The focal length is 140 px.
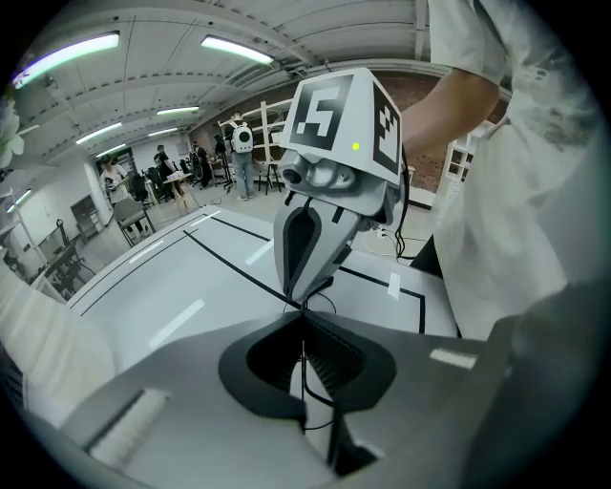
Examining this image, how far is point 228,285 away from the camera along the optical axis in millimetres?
174

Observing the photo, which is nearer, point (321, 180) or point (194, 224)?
point (321, 180)

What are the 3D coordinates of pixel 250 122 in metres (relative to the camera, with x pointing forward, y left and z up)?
(3.511, 1.521, 3.588)

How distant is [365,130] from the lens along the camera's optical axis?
0.067 metres

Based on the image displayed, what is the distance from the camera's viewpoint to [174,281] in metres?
0.173

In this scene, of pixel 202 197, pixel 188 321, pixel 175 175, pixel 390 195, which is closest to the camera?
pixel 390 195

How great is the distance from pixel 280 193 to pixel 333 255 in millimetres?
3287

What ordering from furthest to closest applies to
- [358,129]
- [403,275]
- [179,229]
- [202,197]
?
1. [202,197]
2. [179,229]
3. [403,275]
4. [358,129]

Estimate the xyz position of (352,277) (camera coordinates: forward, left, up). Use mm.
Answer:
(179, -68, -49)

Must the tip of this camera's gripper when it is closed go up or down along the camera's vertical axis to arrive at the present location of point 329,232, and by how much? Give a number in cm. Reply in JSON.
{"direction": "up", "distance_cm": 6.0}

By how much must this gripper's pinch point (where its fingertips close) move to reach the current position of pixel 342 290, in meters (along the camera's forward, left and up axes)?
(0.054, -0.042, -0.008)

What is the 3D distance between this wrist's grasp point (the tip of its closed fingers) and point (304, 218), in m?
0.087

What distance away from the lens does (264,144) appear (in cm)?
302.3

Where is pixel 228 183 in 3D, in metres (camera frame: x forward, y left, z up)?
(3.923, 2.181, 1.716)

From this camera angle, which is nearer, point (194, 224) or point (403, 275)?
point (403, 275)

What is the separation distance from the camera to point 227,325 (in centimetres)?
13.1

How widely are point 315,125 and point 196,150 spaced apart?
210.34 inches

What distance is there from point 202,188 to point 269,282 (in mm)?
5489

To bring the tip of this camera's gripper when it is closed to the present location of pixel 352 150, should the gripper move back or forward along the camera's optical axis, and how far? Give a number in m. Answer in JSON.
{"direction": "back", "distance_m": 0.038}

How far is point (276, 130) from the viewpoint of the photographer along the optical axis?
307.3 cm

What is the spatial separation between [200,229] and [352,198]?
327mm

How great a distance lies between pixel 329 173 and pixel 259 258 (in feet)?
0.532

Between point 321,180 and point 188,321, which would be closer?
point 321,180

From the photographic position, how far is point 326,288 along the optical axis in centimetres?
16.8

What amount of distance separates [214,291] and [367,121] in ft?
0.745

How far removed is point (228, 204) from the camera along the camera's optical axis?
2.773 metres

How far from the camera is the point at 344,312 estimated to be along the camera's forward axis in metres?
0.141
